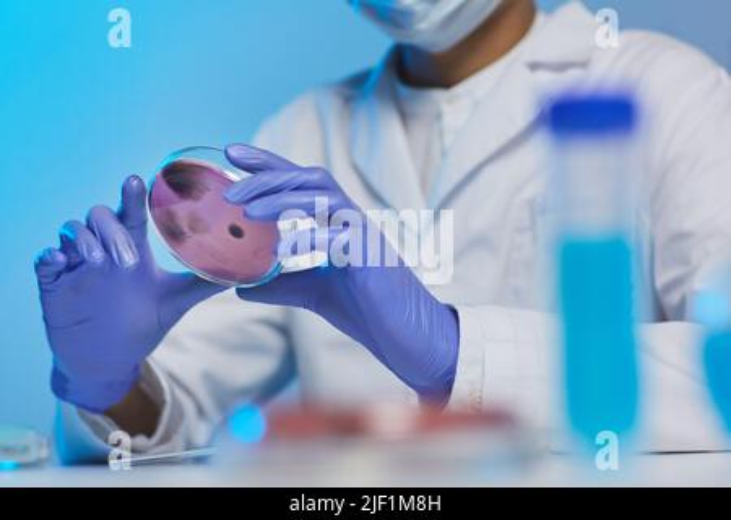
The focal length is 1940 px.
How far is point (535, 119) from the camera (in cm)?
133.0
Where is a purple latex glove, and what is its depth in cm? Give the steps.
Location: (350, 288)
Opposite edges: (229, 148), (450, 389)
Span in the image = √((450 - 229)² + (389 - 148)²) = 327 px
Physical span ≈ 19.2 cm
Distance from the camera = focal length × physical span / span in the image = 1940 × 19.2 / 327 = 113.9 cm
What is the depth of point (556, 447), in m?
1.148
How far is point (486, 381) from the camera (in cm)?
115.4
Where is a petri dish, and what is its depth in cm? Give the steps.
Location: (210, 220)
Opposite edges: (164, 160), (259, 285)
Span in the image = √((259 - 164)² + (285 - 160)²) = 157 px
Physical span ≈ 8.8 cm
Distance from the camera = focal length × physical span / span in the image = 1940 × 8.8 / 157 = 108.7 cm
